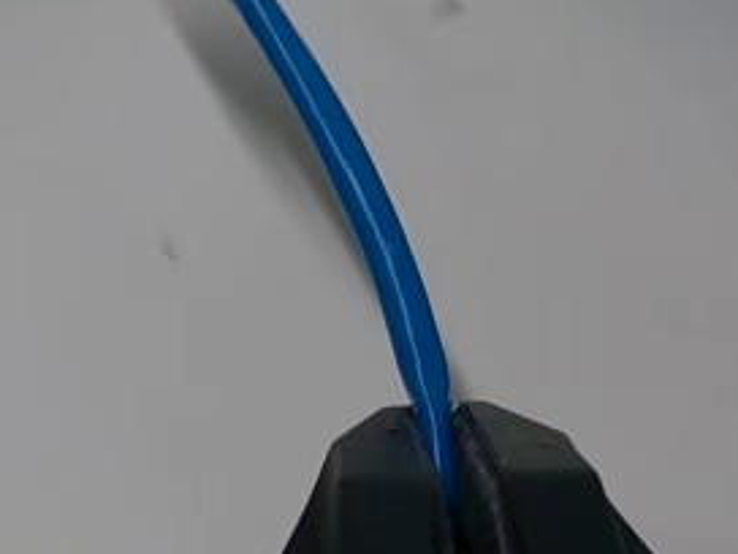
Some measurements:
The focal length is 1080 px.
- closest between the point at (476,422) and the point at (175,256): The point at (476,422).
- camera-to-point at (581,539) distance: 0.072 metres.
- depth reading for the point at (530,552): 0.071 metres.
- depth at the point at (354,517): 0.073 metres.
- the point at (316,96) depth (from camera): 0.117 metres.
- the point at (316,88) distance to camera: 0.118 metres.
